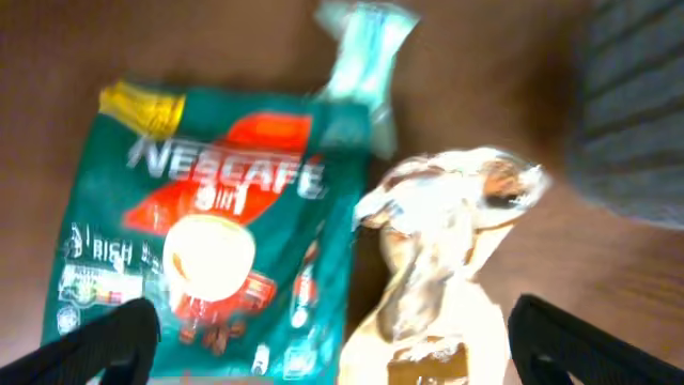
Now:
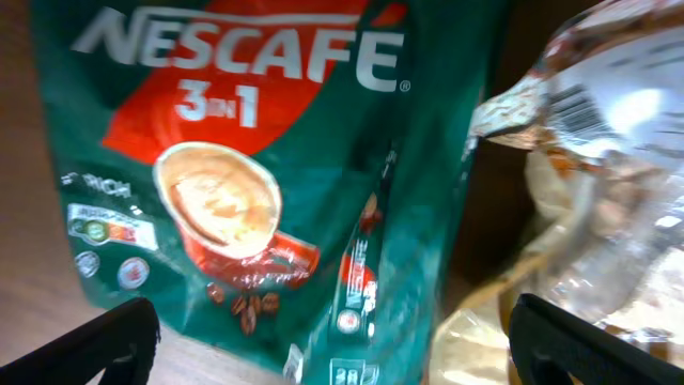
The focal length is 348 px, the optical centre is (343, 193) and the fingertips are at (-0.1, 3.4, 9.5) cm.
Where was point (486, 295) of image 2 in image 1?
[369, 320]
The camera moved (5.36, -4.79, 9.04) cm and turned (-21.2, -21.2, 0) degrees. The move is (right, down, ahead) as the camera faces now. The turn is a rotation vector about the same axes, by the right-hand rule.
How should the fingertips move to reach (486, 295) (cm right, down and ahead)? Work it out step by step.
In image 1: (369, 320)
Lens distortion: small
Without the rotation = (369, 320) rotated by (21.2, 21.2, 0) degrees = (504, 190)
Parallax in y = 190 - 295 = -105 px
Pixels from centre = 190 - 193 = -3 px
Depth = (focal length * move down - pixels from centre * move ahead) / parallax = (348 * (-4.79) - (-3) * 9.04) / (-105) = (-1666.92 - (-27.12)) / (-105) = -1639.8 / (-105) = 15.6 cm
Right of the camera = (x - centre x) * depth / focal length = (486 - 343) * 15.6 / 348 = 6.4 cm
Down from the camera = (y - centre y) * depth / focal length = (295 - 193) * 15.6 / 348 = 4.6 cm
From the fingertips = (right, down, depth) - fingertips = (6.4, 4.6, 15.6) - (-0.1, 3.4, 9.5) = (6.5, 1.2, 6.1) cm
Between the fingers? no
